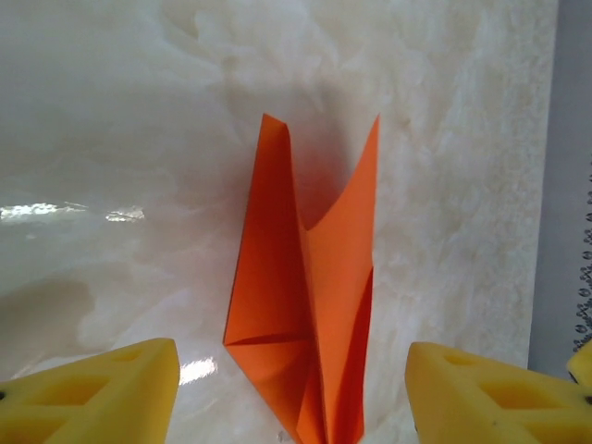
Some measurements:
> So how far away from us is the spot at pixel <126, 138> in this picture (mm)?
116 mm, roughly.
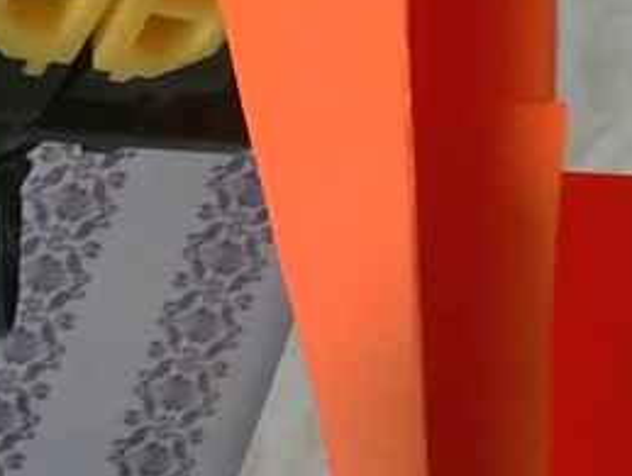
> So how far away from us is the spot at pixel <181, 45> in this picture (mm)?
138 mm, roughly.
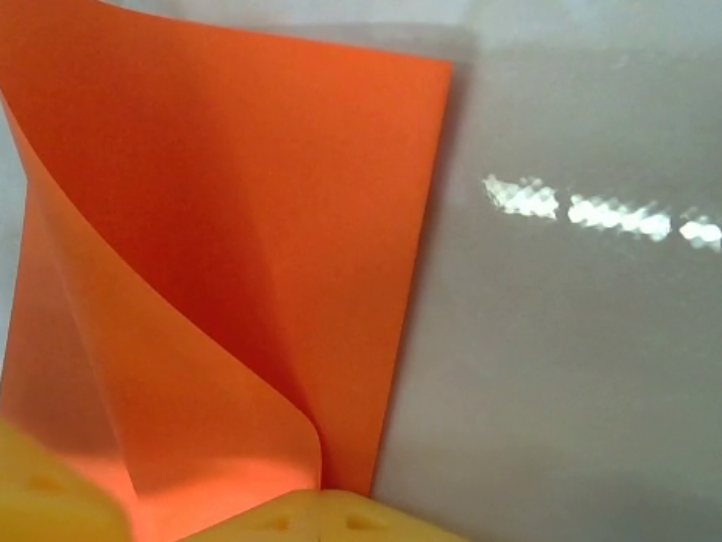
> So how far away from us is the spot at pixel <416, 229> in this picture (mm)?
77 mm, roughly.
